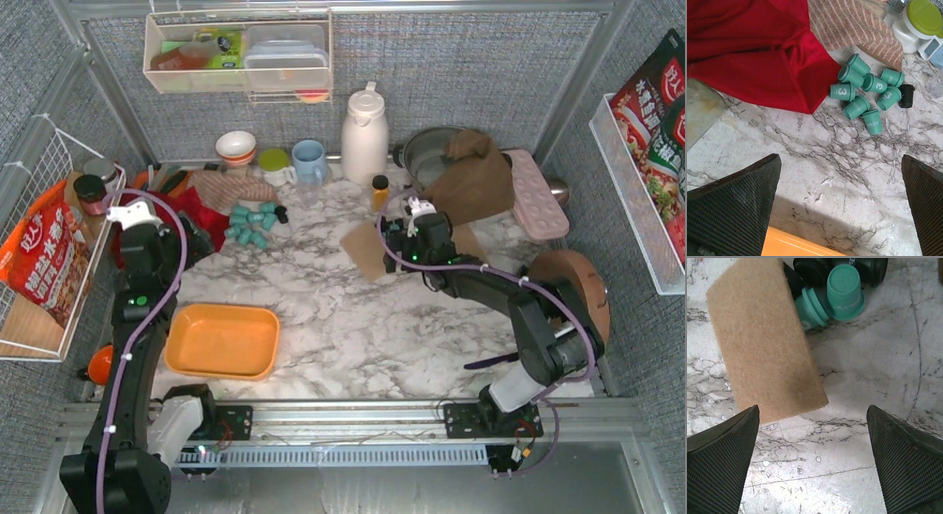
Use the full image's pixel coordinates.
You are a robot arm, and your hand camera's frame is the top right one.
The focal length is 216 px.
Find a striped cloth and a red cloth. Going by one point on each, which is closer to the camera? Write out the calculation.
Striped cloth: at (848, 25), depth ≈ 39.4 cm
Red cloth: at (749, 49), depth ≈ 34.0 cm
Compare the depths: 34.0 < 39.4
Answer: red cloth
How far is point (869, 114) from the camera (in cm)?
38.1
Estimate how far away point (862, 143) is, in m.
0.395
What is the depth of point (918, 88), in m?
0.476
